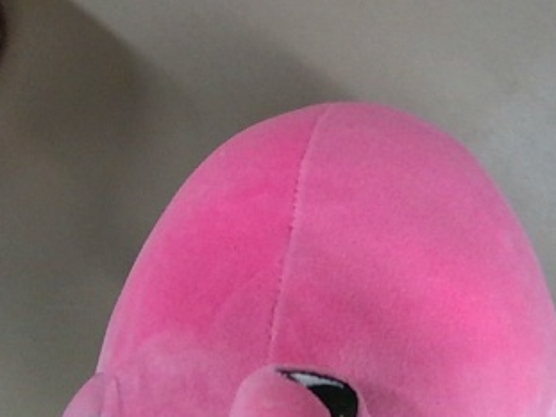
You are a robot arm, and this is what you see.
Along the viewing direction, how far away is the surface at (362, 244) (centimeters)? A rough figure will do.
approximately 19 centimetres
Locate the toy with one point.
(351, 274)
